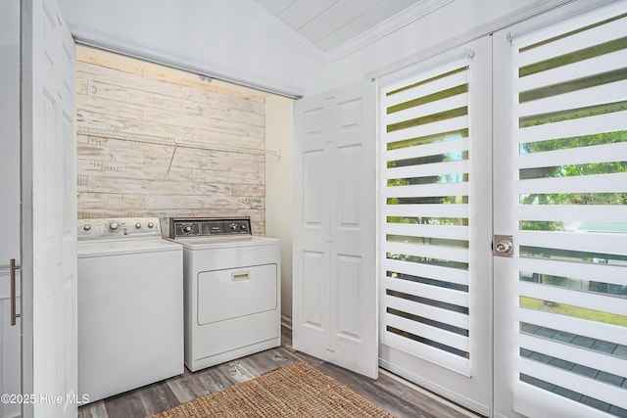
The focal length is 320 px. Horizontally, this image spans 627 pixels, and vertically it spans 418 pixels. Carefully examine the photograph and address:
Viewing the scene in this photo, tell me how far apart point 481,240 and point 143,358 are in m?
2.28

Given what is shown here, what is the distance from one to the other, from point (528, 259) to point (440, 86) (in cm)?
116

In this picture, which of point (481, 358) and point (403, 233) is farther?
point (403, 233)

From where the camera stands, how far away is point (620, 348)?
140 cm

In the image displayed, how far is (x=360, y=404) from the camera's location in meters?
1.97

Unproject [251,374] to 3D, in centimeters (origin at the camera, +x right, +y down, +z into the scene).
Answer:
(-46, 122, 237)

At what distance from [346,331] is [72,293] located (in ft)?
5.72

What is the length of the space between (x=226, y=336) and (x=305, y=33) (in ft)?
8.21

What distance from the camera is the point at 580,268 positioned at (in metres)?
1.50

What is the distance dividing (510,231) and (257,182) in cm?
262

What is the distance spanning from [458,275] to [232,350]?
1792 millimetres

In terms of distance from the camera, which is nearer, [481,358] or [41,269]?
[41,269]

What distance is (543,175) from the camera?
163 cm

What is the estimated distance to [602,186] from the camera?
4.74ft

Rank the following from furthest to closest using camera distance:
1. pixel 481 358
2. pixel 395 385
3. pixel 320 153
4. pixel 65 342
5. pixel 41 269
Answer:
pixel 320 153 → pixel 395 385 → pixel 481 358 → pixel 65 342 → pixel 41 269

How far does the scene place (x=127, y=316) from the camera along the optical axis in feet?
6.91

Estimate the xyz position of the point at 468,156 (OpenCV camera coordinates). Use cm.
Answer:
(92, -31, 192)

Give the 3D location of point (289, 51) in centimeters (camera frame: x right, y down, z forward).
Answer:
(-20, -129, 263)

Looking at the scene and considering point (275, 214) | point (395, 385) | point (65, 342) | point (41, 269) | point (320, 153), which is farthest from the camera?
point (275, 214)

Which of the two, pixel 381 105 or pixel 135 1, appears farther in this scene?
pixel 381 105

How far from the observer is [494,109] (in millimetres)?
1794

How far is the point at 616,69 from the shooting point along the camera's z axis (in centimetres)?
142

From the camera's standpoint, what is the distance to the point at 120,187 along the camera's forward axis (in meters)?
2.79
